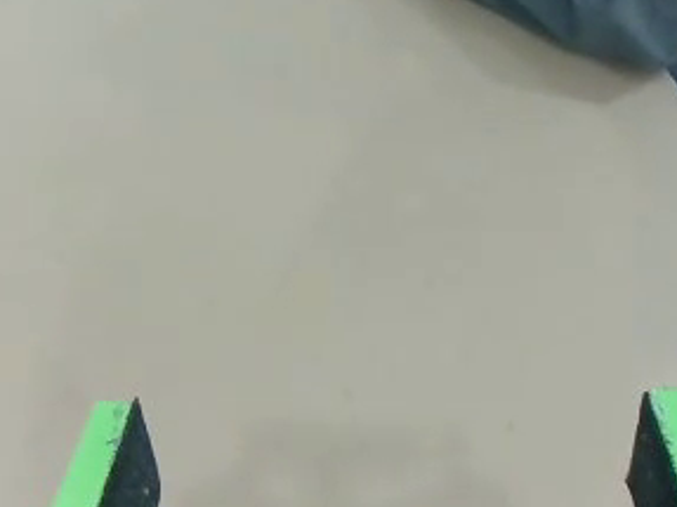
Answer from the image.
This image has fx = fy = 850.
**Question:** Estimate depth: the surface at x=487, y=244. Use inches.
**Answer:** 18.7 inches.

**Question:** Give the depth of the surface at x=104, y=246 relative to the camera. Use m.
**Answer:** 0.462 metres.

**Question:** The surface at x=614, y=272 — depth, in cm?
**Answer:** 47.6 centimetres.

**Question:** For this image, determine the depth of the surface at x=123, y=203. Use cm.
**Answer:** 46.9 centimetres.

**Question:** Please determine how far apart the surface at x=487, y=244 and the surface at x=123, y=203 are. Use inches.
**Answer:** 8.0 inches.

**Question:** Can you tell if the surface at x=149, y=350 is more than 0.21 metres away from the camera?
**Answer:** Yep.

